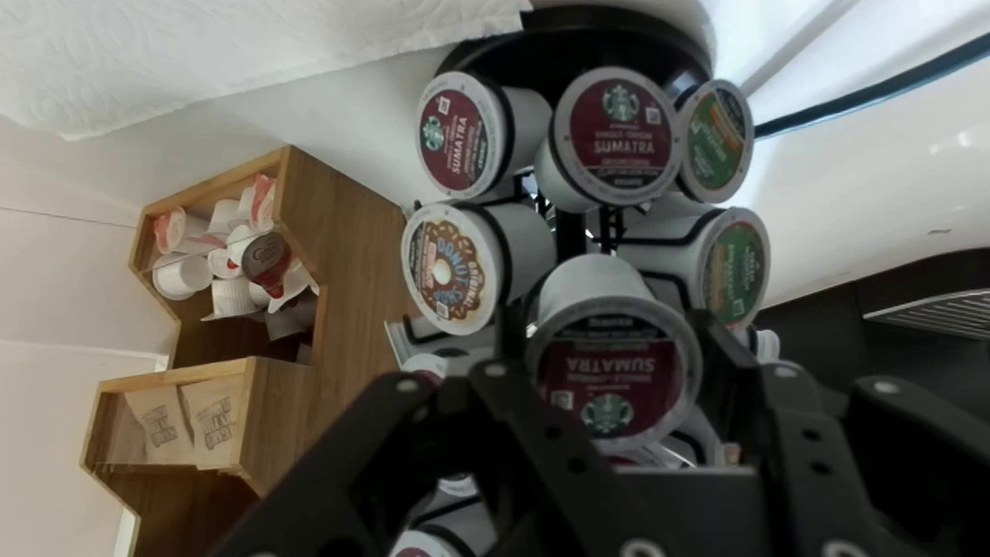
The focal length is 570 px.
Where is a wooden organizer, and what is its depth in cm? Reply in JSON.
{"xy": [338, 225], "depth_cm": 36.7}
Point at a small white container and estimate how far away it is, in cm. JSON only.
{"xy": [483, 118], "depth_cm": 21.6}
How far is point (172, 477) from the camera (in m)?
0.390
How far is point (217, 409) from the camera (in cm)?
31.2
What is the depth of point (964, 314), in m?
0.538
